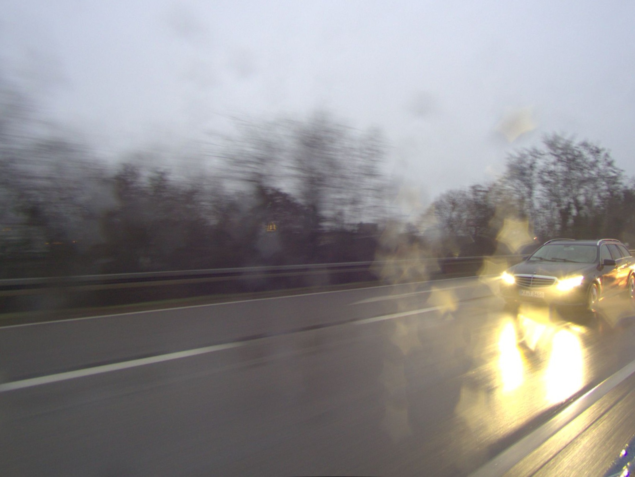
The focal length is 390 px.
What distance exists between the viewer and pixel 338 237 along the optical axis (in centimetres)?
1855

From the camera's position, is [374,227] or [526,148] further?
[526,148]

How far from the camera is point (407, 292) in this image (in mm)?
10716

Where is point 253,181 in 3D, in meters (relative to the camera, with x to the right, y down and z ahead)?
(-2.08, -1.78, 12.87)

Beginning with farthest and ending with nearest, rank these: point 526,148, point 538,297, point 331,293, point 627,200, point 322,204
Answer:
point 627,200 → point 526,148 → point 322,204 → point 331,293 → point 538,297

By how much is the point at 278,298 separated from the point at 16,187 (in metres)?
8.71

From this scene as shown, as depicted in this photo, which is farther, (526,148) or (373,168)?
(526,148)

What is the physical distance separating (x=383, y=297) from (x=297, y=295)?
2.18 meters

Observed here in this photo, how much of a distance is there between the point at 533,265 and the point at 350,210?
360 inches

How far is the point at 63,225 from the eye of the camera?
12210mm

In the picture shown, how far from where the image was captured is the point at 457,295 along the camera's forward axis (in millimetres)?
9963

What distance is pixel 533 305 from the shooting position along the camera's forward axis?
324 inches

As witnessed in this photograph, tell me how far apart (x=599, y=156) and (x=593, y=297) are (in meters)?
31.4

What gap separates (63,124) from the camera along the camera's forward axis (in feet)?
35.9

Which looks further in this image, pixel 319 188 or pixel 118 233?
pixel 319 188

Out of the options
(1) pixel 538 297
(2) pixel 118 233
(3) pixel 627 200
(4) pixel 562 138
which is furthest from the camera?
(3) pixel 627 200

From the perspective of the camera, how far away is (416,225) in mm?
19406

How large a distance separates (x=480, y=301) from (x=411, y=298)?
1.58m

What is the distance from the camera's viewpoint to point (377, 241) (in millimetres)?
16960

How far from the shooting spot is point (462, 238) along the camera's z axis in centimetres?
2500

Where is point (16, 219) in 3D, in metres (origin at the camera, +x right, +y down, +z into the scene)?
(-8.76, -0.53, 11.94)

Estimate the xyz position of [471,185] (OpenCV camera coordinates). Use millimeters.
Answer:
(12140, -4000, 30444)

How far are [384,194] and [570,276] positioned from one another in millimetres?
12106
